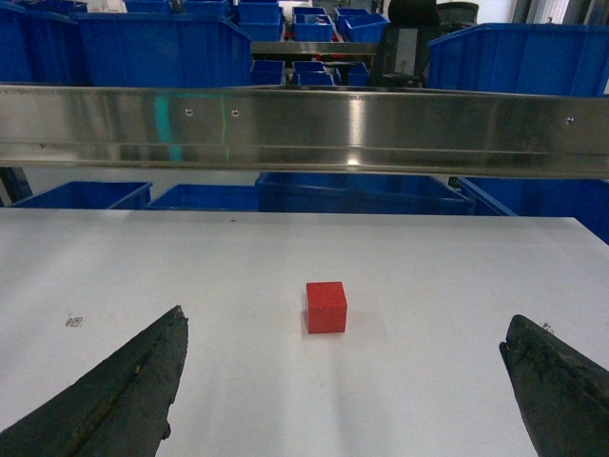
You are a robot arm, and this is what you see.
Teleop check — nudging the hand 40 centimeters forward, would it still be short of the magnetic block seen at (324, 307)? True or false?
false
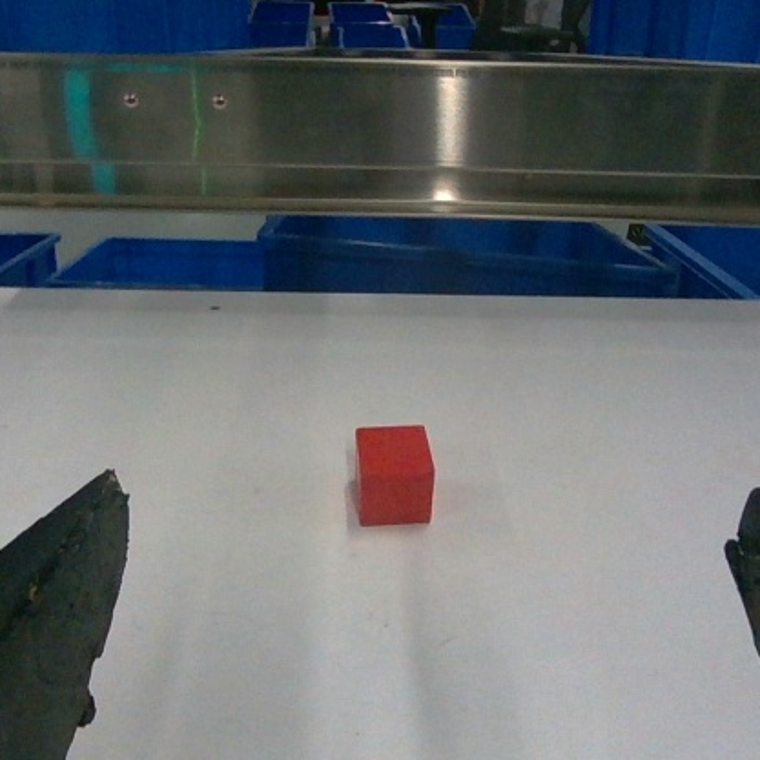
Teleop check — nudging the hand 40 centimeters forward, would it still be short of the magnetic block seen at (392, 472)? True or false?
false
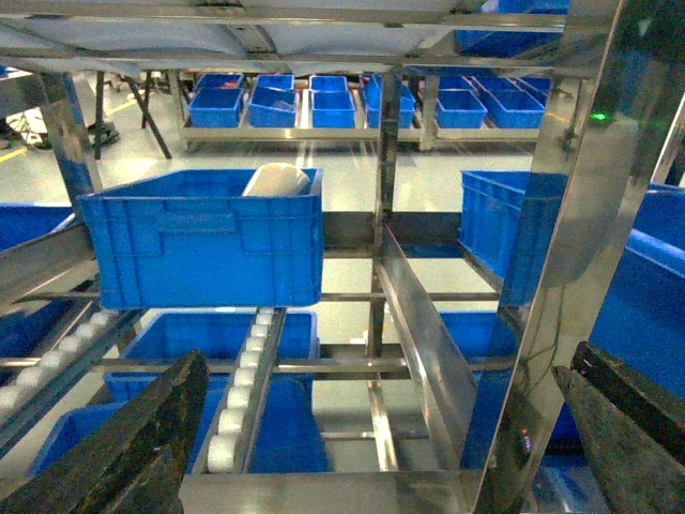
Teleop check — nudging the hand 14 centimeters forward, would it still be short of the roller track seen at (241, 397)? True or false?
true
